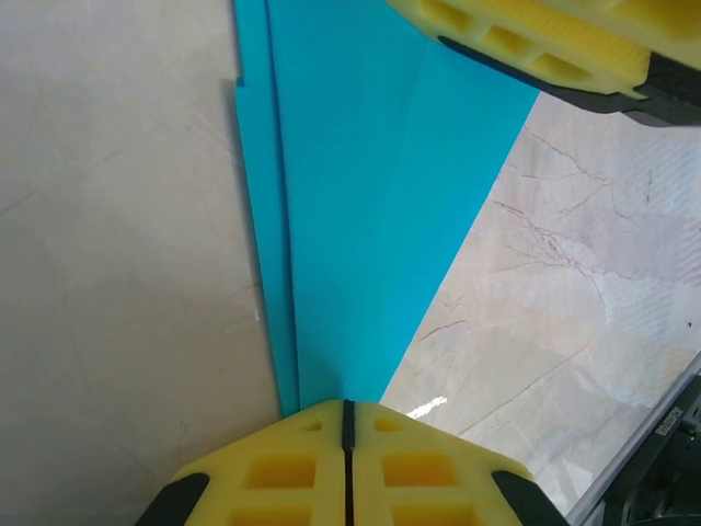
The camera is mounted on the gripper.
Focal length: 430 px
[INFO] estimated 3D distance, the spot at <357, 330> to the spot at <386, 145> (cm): 4
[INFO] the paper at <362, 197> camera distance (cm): 9
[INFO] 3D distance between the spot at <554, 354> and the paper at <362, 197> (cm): 12
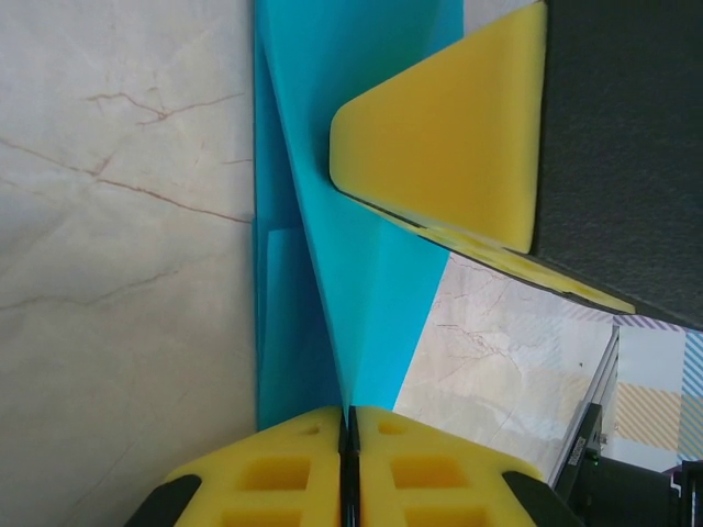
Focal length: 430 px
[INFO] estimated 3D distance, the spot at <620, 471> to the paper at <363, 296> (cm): 35
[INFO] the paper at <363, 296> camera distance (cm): 10
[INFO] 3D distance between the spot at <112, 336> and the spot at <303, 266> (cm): 4
